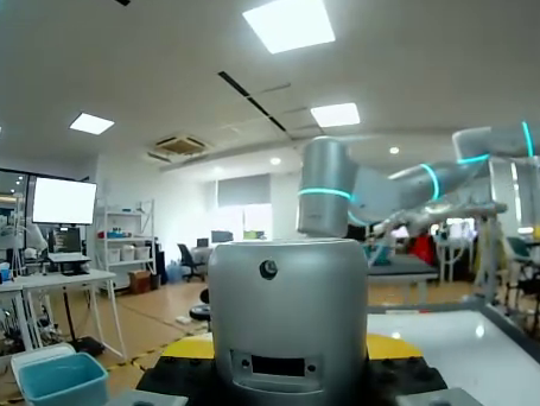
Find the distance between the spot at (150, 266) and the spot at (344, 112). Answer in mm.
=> 4473 mm
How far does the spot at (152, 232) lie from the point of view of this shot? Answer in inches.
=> 184.4 in
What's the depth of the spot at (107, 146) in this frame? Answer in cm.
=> 378.0 cm
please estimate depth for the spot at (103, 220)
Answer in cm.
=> 393.2 cm
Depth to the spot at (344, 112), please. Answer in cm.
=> 315.8 cm
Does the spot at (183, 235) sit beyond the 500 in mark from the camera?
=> no
